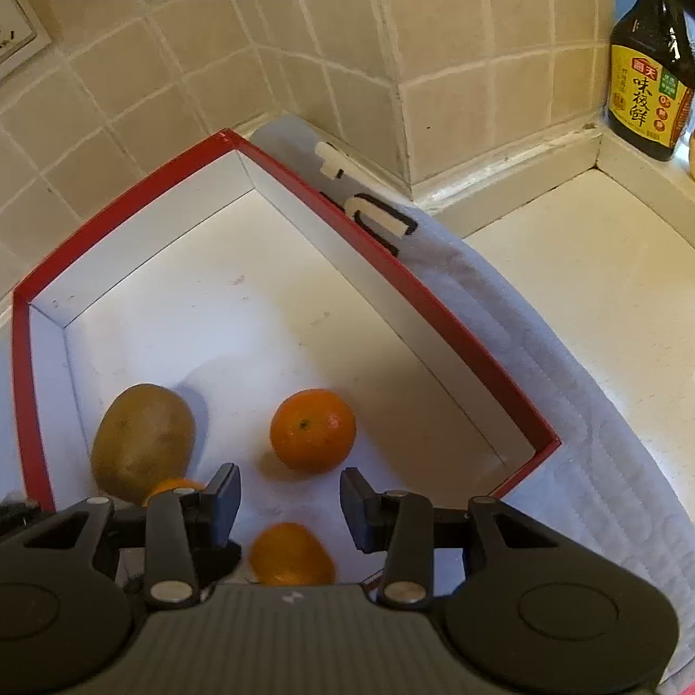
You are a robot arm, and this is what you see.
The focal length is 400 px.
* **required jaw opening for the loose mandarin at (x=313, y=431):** 4.1 cm
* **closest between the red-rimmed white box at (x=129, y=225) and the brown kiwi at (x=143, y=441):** the brown kiwi
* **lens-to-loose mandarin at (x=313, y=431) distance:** 17.9 cm
